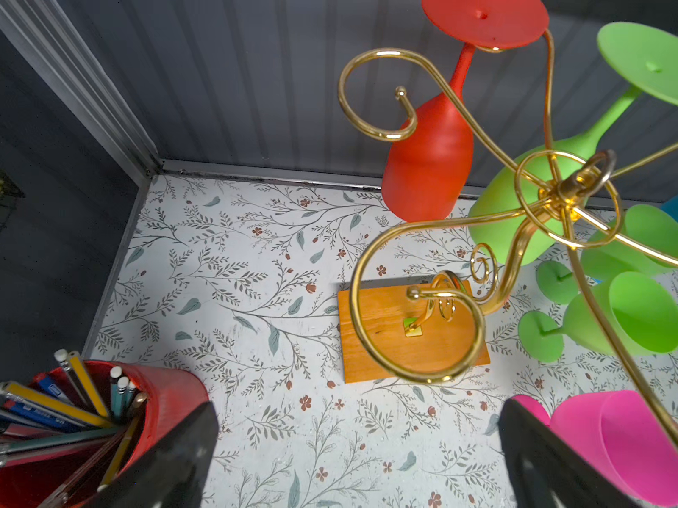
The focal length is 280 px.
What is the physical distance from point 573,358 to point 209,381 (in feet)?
1.774

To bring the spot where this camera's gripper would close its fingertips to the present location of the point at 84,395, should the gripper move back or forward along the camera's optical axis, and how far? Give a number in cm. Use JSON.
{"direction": "forward", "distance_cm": 17.1}

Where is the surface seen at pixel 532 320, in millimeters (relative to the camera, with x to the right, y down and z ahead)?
(315, 100, 441)

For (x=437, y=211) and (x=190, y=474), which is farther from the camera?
(x=437, y=211)

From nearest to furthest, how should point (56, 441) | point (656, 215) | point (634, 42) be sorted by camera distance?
point (634, 42) < point (56, 441) < point (656, 215)

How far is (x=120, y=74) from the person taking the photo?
16.18 inches

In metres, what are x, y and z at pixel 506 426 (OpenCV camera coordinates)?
(0.053, 0.051, 0.086)

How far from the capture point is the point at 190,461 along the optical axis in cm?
8.3

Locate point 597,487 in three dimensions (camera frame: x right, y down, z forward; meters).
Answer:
(0.056, 0.047, 0.057)

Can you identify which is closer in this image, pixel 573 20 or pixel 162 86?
pixel 573 20

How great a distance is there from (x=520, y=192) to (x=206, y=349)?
16.26 inches

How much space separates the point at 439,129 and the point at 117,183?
0.522 m

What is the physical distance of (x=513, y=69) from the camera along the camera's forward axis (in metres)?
0.362

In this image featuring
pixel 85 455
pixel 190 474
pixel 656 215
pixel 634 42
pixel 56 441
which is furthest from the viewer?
pixel 656 215

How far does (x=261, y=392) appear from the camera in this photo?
0.389 m

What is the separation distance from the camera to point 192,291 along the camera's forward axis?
1.438 feet

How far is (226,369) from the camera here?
399 mm

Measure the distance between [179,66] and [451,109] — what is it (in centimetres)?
37.1

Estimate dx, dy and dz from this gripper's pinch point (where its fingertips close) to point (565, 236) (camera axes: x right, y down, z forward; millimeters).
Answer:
(110, -60, 44)

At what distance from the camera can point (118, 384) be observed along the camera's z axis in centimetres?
24.3

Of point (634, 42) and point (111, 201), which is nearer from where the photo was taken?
point (634, 42)

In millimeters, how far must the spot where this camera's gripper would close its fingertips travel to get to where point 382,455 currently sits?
337

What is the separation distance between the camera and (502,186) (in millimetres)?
254

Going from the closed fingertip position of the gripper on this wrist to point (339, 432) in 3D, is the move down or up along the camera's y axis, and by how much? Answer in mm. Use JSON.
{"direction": "down", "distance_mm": 168}

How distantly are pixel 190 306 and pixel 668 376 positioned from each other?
74.8cm

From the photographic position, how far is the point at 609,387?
0.409m

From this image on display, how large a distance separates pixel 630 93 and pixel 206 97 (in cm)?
47.6
